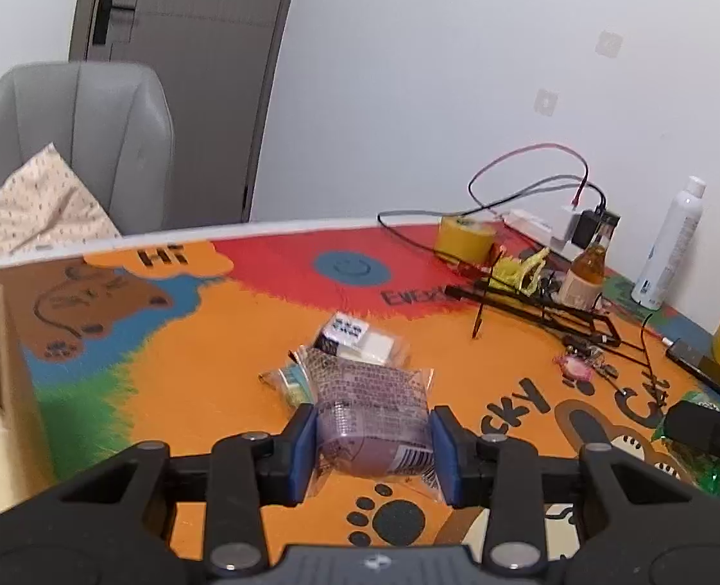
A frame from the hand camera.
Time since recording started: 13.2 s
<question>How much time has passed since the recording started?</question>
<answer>13.2 seconds have passed since the recording started.</answer>
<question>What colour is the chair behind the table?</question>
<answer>Light grey</answer>
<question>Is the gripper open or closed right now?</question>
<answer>The gripper is partly open, with its jaws around a packet.</answer>
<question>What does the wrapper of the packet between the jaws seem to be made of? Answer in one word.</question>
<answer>Plastic</answer>
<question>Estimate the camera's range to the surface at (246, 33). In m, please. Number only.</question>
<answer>1.747</answer>
